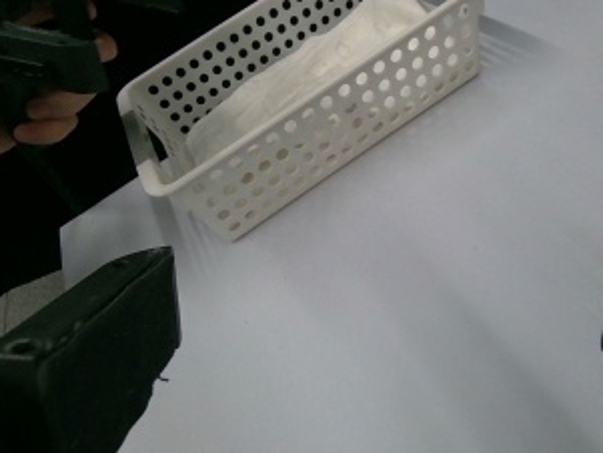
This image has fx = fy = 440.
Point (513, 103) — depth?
29.9 centimeters.
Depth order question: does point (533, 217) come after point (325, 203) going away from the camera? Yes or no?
No.
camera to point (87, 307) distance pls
6.8 centimeters.
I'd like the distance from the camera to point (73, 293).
7.4 centimeters.
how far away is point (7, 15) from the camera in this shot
24.3 centimeters.
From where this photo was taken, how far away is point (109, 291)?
7.4 centimeters.
